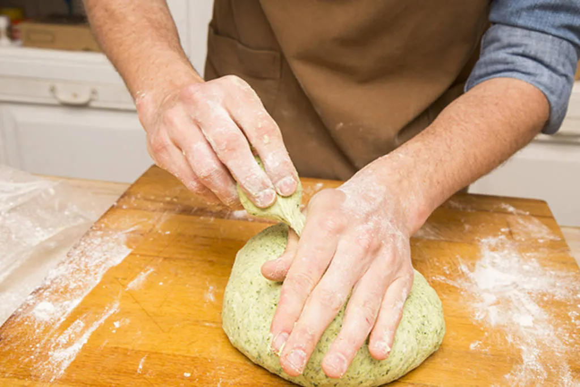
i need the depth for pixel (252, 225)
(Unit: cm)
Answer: 103.0 centimeters.
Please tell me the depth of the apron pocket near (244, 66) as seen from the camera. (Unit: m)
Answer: 1.153 meters.
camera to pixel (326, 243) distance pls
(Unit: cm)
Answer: 78.6 centimeters.
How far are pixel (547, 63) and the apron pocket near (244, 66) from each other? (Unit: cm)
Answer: 39.7 centimeters.
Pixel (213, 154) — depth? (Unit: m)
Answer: 0.824 meters.
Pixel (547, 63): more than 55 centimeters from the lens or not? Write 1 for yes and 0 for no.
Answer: 1
